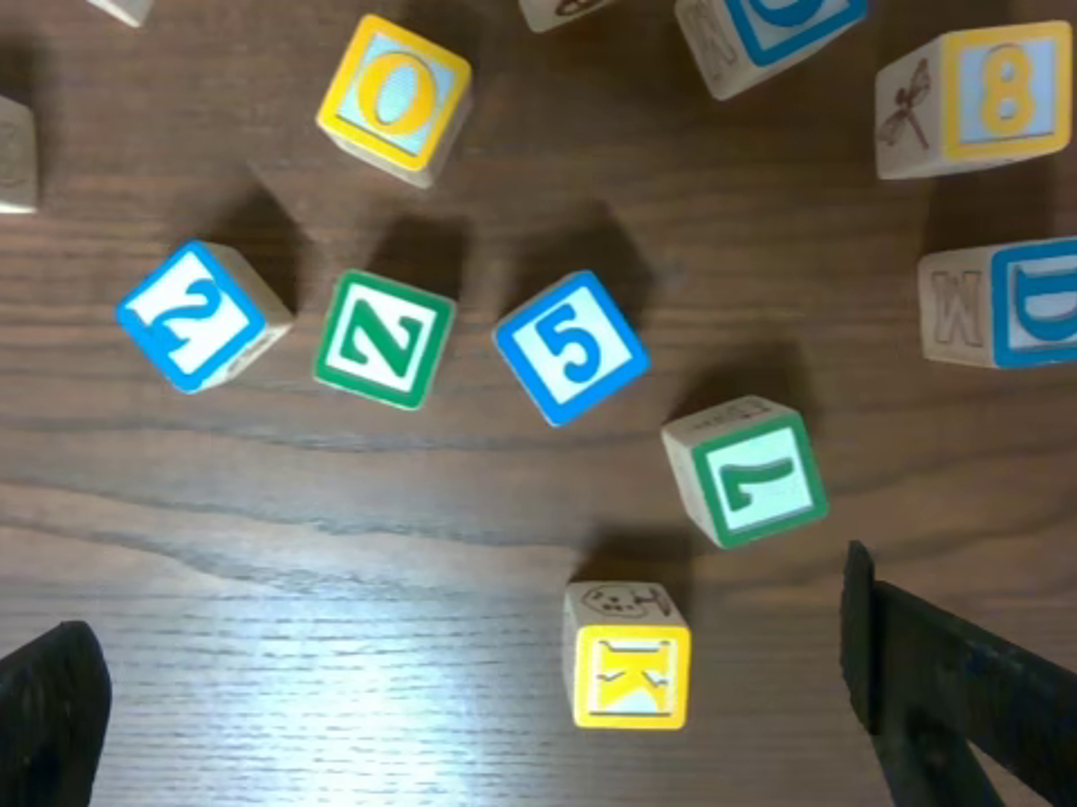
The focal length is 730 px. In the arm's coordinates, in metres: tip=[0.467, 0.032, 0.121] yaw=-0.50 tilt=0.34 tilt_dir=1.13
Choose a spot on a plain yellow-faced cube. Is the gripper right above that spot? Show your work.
Plain yellow-faced cube: pixel (972, 97)
Where the gripper would land: (466, 479)
Error right in the image ~ 0.123 m
Error up in the image ~ 0.101 m
Image right, in the arm's axes = (cos(yaw), sin(yaw)) = (cos(-0.50), sin(-0.50)) = (0.878, -0.479)
Image up, in the arm's axes = (-sin(yaw), cos(yaw)) = (0.479, 0.878)
Move = error right * image right + error up * image up = 0.123 * (0.878, -0.479) + 0.101 * (0.479, 0.878) = (0.156, 0.030) m
Goal = tip + move = (0.467, 0.032) + (0.156, 0.030) = (0.623, 0.062) m
Length of the move = sqrt(0.156**2 + 0.030**2) = 0.159 m
Lined up (within 0.02 m)? 0.159 >= 0.02, so no
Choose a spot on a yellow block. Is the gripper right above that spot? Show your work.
Yellow block: pixel (633, 657)
Where the gripper would land: (466, 479)
Error right in the image ~ 0.045 m
Error up in the image ~ -0.044 m
Image right, in the arm's axes = (cos(yaw), sin(yaw)) = (cos(-0.50), sin(-0.50)) = (0.878, -0.479)
Image up, in the arm's axes = (-sin(yaw), cos(yaw)) = (0.479, 0.878)
Move = error right * image right + error up * image up = 0.045 * (0.878, -0.479) + (-0.044) * (0.479, 0.878) = (0.018, -0.060) m
Goal = tip + move = (0.467, 0.032) + (0.018, -0.060) = (0.485, -0.028) m
Length of the move = sqrt(0.018**2 + (-0.060)**2) = 0.063 m
Lined up (within 0.02 m)? 0.063 >= 0.02, so no
